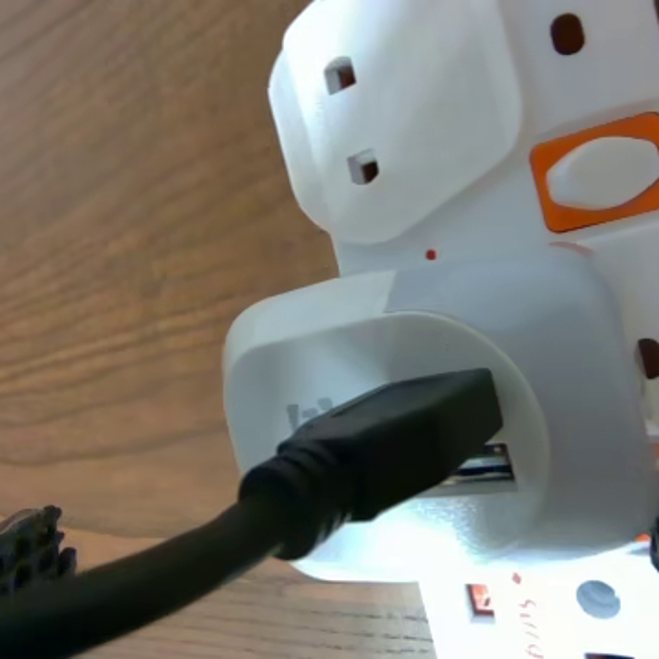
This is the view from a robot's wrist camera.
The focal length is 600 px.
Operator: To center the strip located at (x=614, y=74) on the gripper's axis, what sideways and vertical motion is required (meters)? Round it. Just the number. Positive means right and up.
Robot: (0.05, 0.07)
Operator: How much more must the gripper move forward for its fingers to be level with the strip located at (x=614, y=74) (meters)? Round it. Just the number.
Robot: 0.03
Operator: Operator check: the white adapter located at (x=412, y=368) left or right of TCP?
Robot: right
